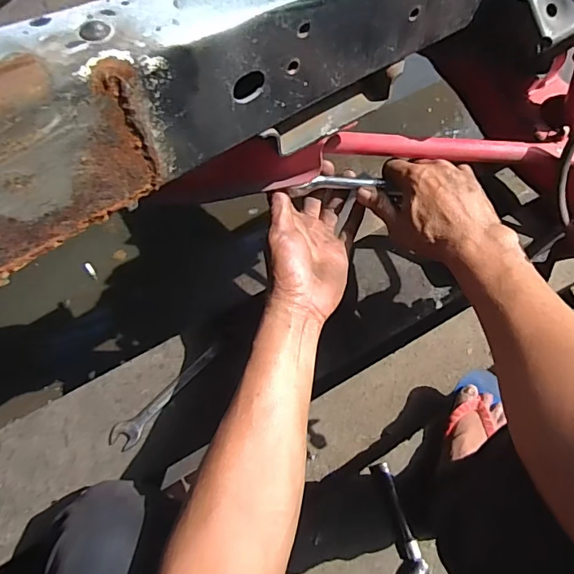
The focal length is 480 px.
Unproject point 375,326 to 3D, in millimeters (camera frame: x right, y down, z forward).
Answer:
(109, 48, 563)

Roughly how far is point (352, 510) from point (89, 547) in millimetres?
479

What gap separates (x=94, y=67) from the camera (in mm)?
255

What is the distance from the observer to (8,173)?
0.877 ft

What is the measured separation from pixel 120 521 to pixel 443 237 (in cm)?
35.1

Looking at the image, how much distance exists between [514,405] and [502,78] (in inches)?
13.87

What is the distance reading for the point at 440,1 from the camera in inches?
14.12

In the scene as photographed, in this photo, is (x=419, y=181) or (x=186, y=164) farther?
(x=419, y=181)

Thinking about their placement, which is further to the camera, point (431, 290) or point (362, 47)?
point (431, 290)

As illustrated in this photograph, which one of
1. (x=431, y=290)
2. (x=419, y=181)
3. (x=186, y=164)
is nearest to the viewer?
(x=186, y=164)

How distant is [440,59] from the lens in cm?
54.8

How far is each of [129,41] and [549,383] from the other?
31.6cm

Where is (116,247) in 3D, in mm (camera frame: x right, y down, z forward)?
(-354, -82, 1062)

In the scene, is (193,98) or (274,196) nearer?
(193,98)

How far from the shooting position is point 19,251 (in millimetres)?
308

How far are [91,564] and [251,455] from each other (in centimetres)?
14.3

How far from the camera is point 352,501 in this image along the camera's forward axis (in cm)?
75.3

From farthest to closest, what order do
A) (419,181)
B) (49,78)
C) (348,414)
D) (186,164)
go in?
1. (348,414)
2. (419,181)
3. (186,164)
4. (49,78)

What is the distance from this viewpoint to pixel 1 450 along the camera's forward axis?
21.46 inches

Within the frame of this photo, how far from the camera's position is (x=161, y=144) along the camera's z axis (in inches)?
12.33

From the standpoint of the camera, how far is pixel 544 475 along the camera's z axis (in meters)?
0.283

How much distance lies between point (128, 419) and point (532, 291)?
43.1cm

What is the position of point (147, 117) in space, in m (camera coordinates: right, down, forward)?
(-0.079, -0.098, 0.291)
